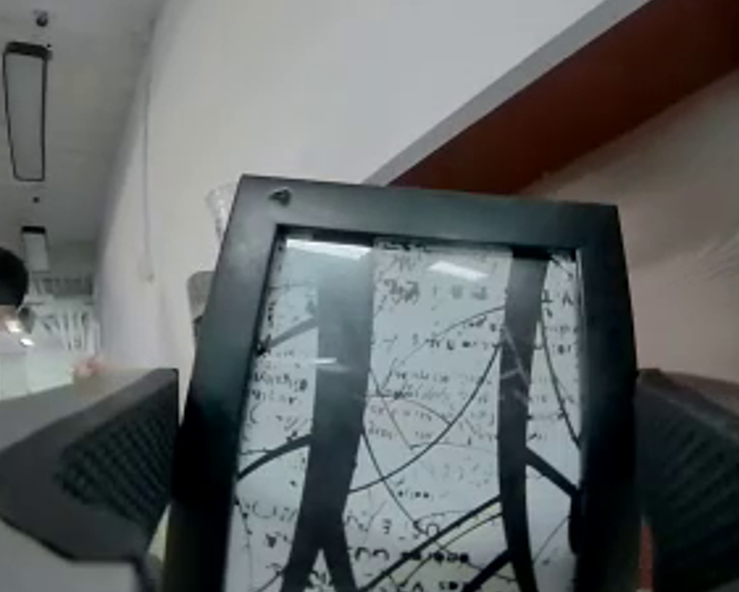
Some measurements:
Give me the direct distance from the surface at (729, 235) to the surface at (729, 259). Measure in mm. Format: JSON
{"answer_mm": 14}
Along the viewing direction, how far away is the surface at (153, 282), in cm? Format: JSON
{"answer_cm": 135.5}
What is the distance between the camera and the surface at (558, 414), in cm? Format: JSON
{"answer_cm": 8.6}
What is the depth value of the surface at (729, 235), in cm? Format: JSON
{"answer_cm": 17.7}
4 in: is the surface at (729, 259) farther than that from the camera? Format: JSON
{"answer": true}
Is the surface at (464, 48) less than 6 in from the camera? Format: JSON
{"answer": false}
